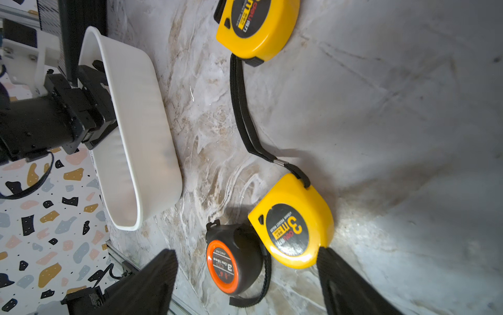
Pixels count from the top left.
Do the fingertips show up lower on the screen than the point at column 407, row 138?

Yes.

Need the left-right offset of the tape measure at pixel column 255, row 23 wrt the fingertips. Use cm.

I'd say 0.4 centimetres right.

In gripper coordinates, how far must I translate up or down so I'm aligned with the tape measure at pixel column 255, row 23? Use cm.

Shift 10.9 centimetres up.

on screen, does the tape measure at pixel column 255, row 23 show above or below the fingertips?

The tape measure at pixel column 255, row 23 appears above the fingertips in the shot.

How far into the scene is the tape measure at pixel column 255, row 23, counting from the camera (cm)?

The depth is 11.7 centimetres.

